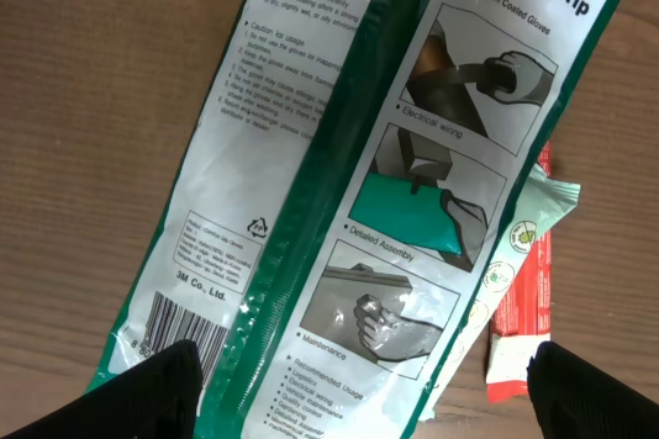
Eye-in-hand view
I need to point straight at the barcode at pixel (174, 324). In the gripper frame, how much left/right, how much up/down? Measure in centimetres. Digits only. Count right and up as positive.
-7.7, -3.9
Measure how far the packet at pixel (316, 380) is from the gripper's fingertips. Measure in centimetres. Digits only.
7.1
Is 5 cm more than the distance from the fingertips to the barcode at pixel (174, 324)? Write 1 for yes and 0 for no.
0
